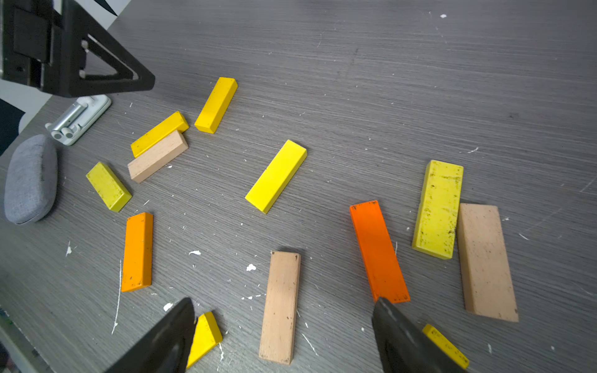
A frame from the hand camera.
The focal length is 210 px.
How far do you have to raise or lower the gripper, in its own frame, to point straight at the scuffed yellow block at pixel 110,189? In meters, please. Down 0.053 m.
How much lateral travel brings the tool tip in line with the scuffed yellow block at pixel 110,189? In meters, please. Left 0.269 m.
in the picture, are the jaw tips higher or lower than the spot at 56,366 Higher.
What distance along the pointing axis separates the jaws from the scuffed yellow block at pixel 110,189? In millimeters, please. 214 mm.
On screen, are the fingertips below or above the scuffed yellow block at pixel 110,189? Below.
